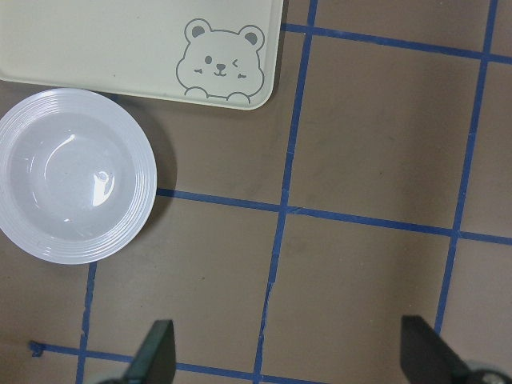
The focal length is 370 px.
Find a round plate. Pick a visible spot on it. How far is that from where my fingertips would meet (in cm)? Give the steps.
Where the fingertips would meet: pixel (285, 326), depth: about 16.0 cm
Round plate: pixel (78, 168), depth: about 49.6 cm
Ahead = object depth - fingertip depth = 49.6 - 16.0 = 33.6 cm
Right of the fingertips: about -25.0 cm
Down from the fingertips: about -8.9 cm
Straight-line distance = sqrt(ahead^2 + right^2 + down^2) = sqrt(33.6^2 + (-25.0)^2 + (-8.9)^2) = 42.8 cm
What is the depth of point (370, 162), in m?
0.50
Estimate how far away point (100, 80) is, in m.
0.49
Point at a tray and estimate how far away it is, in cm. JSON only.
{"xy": [206, 52], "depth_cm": 48.7}
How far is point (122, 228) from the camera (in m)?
0.49
